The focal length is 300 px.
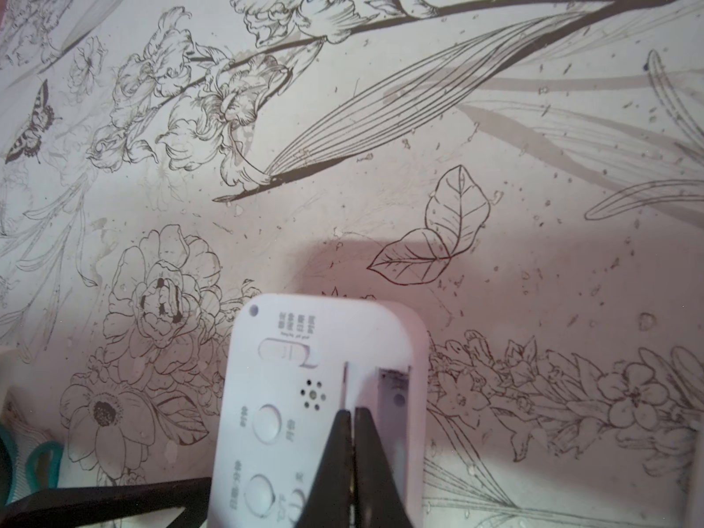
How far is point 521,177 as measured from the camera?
0.136m

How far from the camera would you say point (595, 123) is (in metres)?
0.128

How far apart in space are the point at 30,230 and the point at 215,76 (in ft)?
0.746

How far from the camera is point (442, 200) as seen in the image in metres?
0.147

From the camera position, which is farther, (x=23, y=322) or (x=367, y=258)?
(x=23, y=322)

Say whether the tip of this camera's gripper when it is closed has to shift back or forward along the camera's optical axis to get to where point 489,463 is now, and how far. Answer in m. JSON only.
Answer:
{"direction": "forward", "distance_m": 0.029}

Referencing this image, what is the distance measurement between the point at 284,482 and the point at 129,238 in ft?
0.679

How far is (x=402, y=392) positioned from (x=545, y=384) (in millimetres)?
67

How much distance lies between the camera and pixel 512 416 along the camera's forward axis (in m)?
0.125

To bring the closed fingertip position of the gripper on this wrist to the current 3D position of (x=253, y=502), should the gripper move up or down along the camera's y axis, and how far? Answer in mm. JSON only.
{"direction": "down", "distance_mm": 30}

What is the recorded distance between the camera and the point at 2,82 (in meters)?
0.336

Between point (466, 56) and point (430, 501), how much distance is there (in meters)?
0.200

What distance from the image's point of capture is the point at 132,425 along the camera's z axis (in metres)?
0.196

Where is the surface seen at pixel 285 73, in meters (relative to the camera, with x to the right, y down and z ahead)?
(-0.043, -0.117, 0.193)

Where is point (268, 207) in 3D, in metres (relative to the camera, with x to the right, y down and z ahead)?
(-0.051, -0.033, 0.183)

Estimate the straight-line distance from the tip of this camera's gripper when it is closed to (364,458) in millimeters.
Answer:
23

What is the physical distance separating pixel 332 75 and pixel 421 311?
0.463 ft

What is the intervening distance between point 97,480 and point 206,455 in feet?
0.314

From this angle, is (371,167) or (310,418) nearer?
(310,418)

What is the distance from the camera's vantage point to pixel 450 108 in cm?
15.2

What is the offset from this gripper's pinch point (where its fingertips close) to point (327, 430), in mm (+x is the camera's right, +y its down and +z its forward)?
(-9, 3, 4)

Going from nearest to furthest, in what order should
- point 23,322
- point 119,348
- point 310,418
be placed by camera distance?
point 310,418, point 119,348, point 23,322

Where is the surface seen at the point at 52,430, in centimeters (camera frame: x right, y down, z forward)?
(-22.4, 11.6, 22.3)

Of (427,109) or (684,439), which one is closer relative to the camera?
(684,439)

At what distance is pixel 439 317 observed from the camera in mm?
140

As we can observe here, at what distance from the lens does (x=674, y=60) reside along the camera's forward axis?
0.399ft

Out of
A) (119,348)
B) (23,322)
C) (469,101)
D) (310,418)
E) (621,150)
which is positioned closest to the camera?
(310,418)
